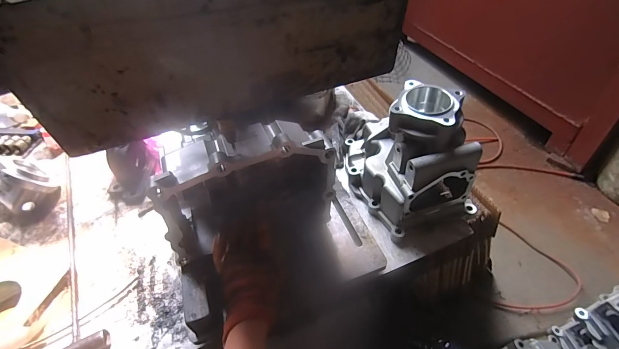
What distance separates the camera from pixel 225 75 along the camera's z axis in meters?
0.25

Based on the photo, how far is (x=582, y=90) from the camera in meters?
1.15

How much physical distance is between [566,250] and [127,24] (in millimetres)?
1367

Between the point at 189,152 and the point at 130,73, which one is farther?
the point at 189,152

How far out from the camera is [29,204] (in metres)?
0.64

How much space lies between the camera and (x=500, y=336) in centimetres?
93.7

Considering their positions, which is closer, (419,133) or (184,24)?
(184,24)

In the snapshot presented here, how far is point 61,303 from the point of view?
513mm

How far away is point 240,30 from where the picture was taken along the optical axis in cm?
22.5

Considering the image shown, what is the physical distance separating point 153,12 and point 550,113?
1.52 m

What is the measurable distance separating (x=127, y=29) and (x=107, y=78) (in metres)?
0.04

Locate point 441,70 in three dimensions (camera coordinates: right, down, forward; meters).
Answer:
(0.718, -0.564, 1.793)

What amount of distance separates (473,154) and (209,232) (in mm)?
408

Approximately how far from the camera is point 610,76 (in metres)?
1.04

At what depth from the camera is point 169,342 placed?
47.4cm

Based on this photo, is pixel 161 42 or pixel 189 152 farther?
pixel 189 152

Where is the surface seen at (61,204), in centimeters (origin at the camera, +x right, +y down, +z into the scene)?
(-50.1, 6.0, 66.6)

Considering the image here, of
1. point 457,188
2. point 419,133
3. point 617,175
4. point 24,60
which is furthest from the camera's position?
point 617,175

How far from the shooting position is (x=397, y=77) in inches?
70.40

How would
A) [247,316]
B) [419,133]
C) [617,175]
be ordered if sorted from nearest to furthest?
[247,316] → [419,133] → [617,175]

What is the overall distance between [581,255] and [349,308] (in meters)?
0.85

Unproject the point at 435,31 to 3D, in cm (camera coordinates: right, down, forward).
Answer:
(66.2, -75.3, 173.9)

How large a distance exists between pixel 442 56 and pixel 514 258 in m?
1.11
